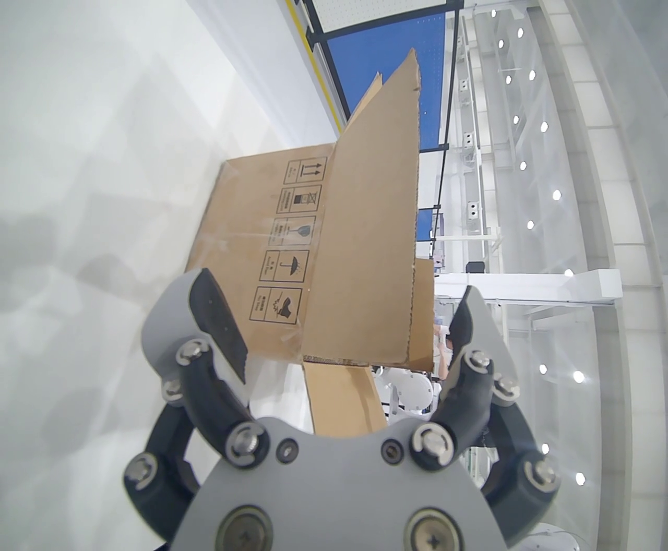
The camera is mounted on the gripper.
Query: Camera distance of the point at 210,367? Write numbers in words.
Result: Eight centimetres.
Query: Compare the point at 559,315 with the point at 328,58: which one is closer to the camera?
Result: The point at 328,58.
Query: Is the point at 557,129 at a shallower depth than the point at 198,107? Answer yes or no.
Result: No.
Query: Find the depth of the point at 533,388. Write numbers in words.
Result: Five hundred three centimetres.
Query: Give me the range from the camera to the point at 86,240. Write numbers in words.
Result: Nineteen centimetres.
